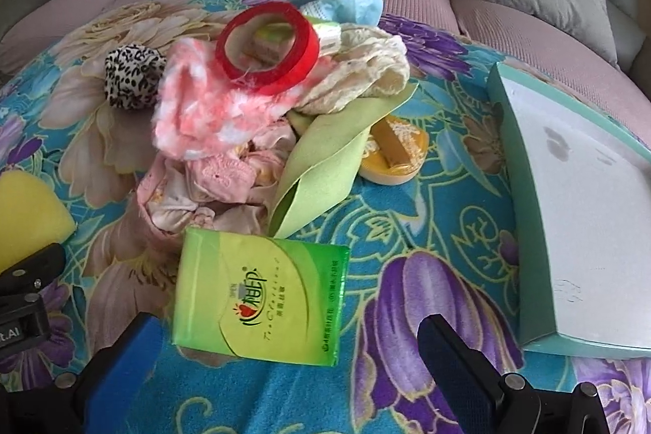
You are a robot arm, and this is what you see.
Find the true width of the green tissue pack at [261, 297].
6.1 cm
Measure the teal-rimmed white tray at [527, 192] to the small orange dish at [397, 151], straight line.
8.1 cm
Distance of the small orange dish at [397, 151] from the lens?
15.1 cm
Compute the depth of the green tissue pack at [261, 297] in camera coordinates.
10.7 cm
